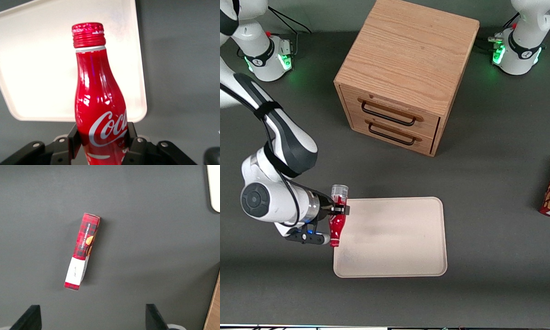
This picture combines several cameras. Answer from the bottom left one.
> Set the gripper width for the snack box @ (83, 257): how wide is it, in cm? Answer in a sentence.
The snack box @ (83, 257) is approximately 4.4 cm in width.
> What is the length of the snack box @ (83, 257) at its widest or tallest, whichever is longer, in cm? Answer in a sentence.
Lengthwise, the snack box @ (83, 257) comes in at around 22.4 cm.
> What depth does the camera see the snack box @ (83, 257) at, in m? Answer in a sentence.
The z-distance from the camera to the snack box @ (83, 257) is 0.482 m.
